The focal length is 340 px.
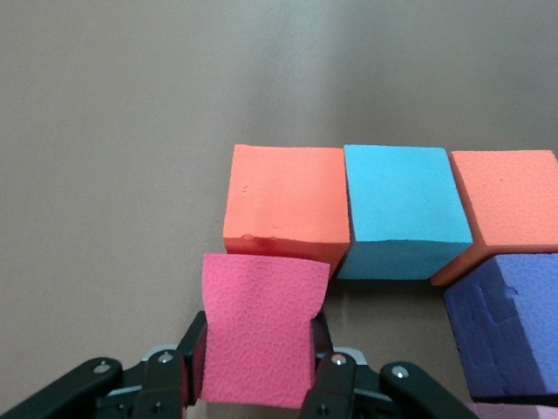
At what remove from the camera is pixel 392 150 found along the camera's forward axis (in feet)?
0.628

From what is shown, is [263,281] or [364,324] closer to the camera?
[263,281]

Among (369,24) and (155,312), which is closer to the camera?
(155,312)

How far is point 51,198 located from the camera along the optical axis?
0.240 meters

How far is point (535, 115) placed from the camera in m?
0.291

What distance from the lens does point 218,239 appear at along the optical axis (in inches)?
8.97

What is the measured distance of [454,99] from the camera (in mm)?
298

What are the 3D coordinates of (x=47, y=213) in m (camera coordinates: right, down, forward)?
(-0.164, 0.000, 0.234)

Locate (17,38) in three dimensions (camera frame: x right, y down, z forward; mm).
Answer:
(-255, -168, 324)

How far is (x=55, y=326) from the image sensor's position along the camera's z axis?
19.8 centimetres

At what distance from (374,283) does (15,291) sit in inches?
8.84

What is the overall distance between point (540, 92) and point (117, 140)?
1.219ft

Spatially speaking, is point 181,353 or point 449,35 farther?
point 449,35

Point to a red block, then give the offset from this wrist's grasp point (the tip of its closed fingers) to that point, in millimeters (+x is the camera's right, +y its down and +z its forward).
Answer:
[260,330], offset (2, -14, -26)

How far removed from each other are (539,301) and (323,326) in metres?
0.099

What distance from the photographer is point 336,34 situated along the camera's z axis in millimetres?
340

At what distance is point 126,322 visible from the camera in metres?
0.200

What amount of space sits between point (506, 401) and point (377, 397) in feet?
0.328
